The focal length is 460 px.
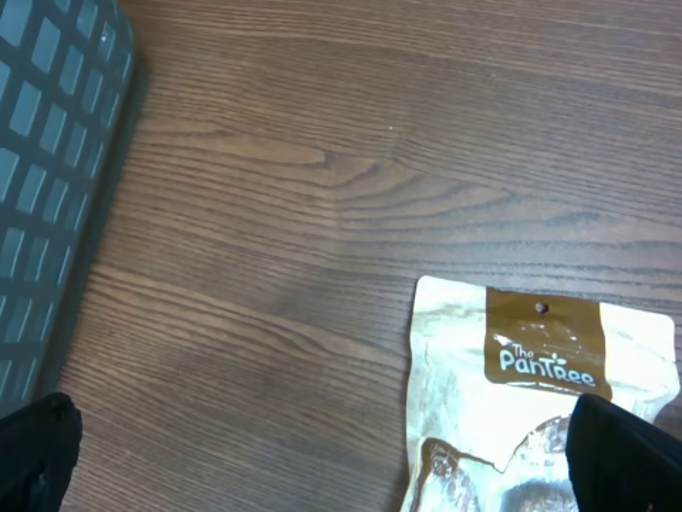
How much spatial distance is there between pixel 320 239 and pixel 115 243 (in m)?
0.16

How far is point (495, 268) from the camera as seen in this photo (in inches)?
12.20

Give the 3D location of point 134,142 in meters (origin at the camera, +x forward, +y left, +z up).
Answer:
(0.354, 0.163, 0.089)

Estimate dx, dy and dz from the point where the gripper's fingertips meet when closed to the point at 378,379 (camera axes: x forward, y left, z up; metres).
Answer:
(0.208, -0.030, -0.046)

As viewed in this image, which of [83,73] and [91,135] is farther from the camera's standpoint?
[91,135]

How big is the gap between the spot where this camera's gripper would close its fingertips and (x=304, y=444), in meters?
0.22

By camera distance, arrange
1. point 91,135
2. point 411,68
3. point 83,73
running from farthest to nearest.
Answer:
point 411,68, point 91,135, point 83,73

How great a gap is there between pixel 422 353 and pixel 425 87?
0.19 meters

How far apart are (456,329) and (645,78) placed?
216 mm

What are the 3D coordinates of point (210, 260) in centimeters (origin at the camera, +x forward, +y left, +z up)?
(32.9, 9.4, -0.4)

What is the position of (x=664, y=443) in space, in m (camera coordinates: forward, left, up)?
(0.071, -0.049, -0.028)

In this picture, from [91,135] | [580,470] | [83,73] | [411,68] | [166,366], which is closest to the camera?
[580,470]

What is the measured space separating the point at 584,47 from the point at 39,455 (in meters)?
0.39

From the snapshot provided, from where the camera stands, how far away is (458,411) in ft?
0.97

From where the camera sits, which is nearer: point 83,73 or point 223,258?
point 83,73

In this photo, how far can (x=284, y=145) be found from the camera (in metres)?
0.34

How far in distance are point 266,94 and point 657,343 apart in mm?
313

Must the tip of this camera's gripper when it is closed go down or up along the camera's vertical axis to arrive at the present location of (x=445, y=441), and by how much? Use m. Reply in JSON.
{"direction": "down", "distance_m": 0.082}

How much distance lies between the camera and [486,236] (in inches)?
12.38

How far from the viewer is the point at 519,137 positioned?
1.067ft

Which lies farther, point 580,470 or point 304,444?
point 304,444

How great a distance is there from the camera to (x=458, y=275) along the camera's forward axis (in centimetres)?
31.1

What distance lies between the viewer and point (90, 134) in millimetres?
288

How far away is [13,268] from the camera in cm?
24.1

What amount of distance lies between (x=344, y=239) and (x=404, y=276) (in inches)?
1.90

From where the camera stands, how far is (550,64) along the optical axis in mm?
333

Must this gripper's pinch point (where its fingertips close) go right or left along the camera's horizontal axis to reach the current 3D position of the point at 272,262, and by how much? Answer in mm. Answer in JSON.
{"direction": "left", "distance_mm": 43}
